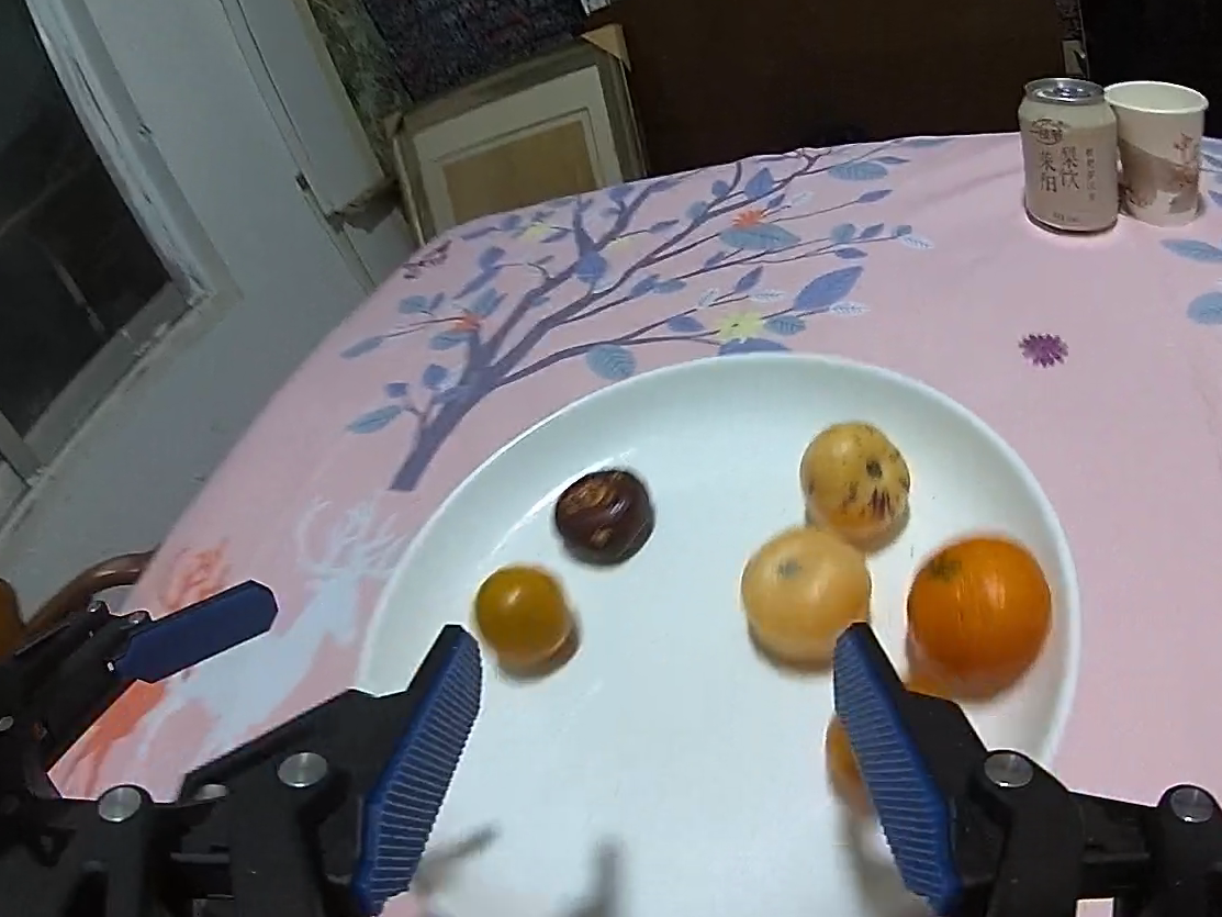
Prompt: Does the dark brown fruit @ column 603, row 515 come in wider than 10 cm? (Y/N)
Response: N

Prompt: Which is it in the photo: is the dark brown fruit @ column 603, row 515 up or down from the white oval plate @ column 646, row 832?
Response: up

